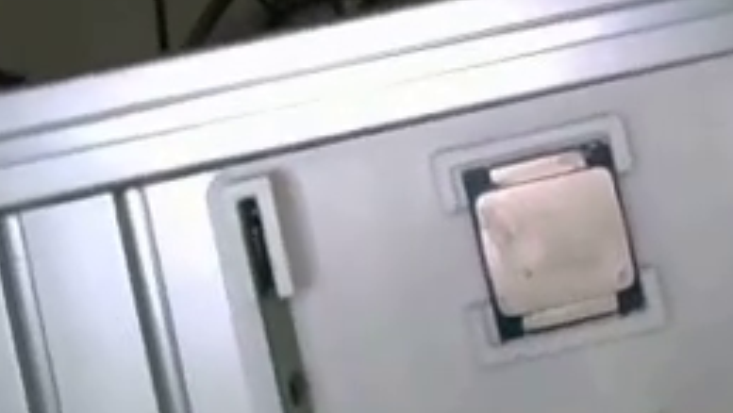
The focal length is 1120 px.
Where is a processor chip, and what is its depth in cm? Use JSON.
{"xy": [553, 233], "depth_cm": 32.0}
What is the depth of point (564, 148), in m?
0.33
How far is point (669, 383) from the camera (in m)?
0.33
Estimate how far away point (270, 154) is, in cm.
34.1
